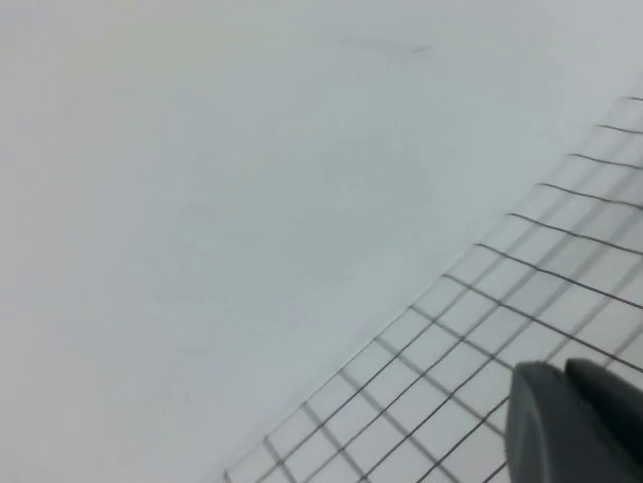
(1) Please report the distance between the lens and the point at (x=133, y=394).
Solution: Looks like 453 millimetres.
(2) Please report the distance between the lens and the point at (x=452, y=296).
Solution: Looks like 560 millimetres.
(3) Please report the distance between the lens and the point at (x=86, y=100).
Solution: Looks like 370 millimetres.
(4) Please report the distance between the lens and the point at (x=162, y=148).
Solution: Looks like 401 millimetres.
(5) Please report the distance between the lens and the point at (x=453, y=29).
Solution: Looks like 485 millimetres.
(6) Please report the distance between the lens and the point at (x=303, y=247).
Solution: Looks like 479 millimetres.
